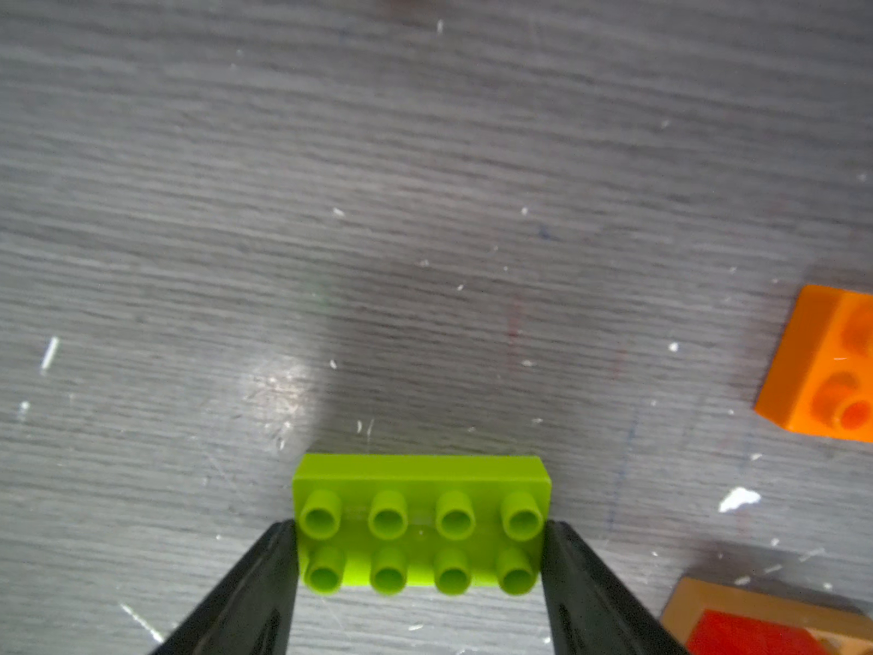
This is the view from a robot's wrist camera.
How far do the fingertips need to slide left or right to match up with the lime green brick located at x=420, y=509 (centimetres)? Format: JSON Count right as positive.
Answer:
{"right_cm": -0.3}
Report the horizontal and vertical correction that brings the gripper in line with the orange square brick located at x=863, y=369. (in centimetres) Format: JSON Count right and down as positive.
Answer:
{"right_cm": 9.5, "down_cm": -4.4}
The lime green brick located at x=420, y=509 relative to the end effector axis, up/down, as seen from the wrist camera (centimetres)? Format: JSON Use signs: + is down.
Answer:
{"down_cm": -1.2}
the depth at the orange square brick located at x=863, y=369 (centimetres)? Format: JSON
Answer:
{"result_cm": 8.0}
